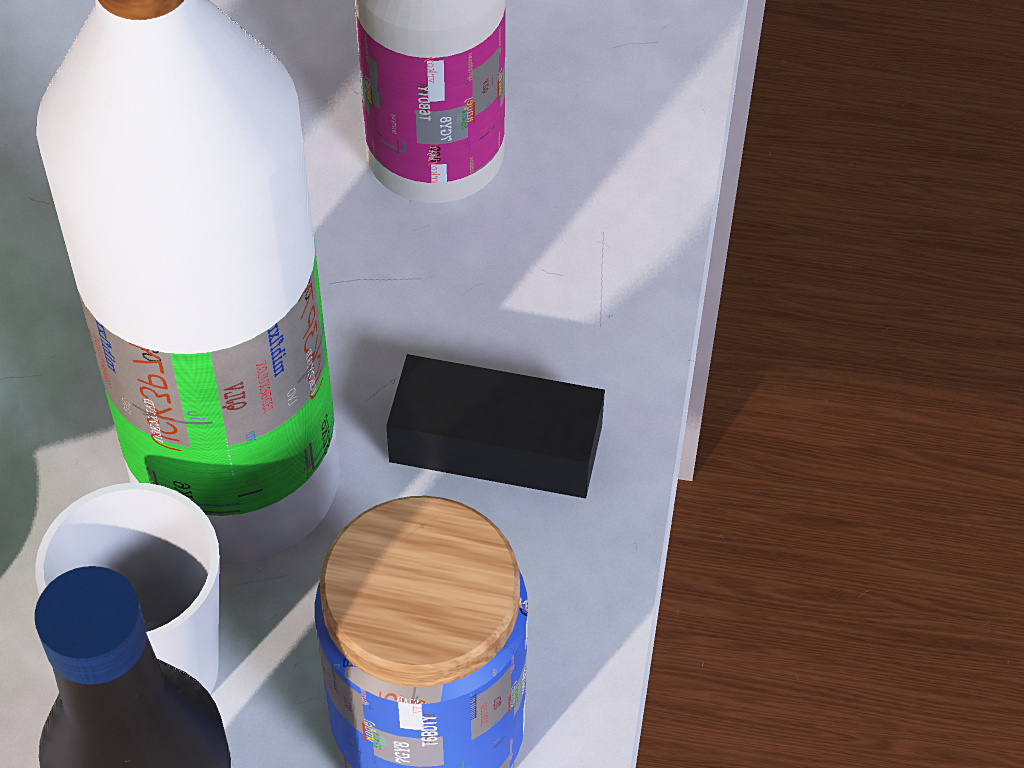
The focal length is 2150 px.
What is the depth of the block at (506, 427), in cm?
91.0
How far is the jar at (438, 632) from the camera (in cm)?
76.1
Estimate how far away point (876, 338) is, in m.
1.830
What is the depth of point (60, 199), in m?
0.717
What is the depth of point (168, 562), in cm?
83.9
